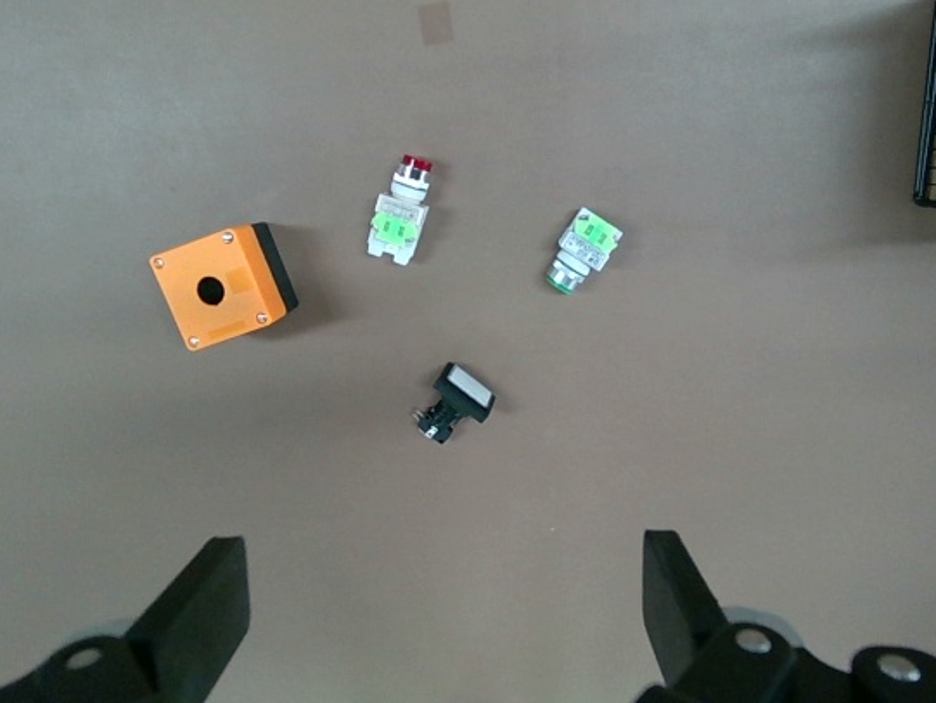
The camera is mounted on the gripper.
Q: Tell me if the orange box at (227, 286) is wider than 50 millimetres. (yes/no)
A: Yes.
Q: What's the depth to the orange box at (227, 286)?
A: It's about 49.8 centimetres away.
